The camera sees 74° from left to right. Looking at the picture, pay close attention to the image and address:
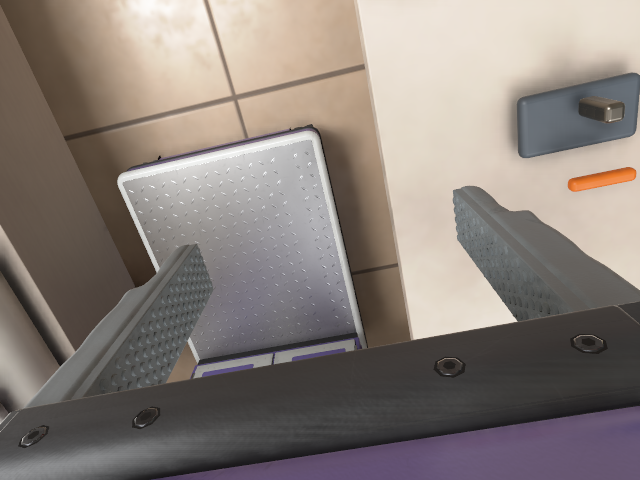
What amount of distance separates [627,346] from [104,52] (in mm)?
1296

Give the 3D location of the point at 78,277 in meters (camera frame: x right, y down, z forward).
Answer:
(-0.553, 0.086, 0.974)

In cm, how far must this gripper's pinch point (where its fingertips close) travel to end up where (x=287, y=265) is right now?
96.1

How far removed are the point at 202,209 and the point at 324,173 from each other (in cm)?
32.2

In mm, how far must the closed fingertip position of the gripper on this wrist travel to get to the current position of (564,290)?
104

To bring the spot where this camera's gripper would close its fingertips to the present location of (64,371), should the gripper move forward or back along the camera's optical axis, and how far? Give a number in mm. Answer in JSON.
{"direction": "back", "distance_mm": 74}

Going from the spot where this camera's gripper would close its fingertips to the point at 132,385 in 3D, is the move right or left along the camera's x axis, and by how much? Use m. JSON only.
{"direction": "left", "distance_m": 0.055}

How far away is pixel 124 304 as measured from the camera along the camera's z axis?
143mm

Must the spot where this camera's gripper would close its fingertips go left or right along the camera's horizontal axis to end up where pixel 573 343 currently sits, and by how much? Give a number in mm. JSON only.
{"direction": "right", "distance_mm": 35}

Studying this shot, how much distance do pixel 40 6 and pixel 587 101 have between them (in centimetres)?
124.4

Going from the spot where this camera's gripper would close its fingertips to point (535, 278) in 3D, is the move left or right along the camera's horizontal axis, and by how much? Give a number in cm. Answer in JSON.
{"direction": "right", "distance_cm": 5.0}

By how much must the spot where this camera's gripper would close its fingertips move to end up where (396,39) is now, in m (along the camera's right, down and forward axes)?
(0.062, -0.171, 0.176)

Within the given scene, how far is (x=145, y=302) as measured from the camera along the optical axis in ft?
0.463

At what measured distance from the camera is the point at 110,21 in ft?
3.496

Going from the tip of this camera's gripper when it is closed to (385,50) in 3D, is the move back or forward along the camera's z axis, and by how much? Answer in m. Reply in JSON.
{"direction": "forward", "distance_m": 0.180}

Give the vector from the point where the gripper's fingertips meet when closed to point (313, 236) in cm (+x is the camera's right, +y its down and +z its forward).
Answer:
(-2.0, -1.0, 91.7)

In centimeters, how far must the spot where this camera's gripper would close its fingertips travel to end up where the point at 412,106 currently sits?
24.7

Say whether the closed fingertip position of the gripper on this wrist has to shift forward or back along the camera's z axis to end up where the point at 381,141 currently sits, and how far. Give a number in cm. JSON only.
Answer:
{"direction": "forward", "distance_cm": 21.3}

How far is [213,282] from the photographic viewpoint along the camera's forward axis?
1.166 m

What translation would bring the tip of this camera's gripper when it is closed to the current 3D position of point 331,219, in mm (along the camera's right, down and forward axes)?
(26, -53, 897)
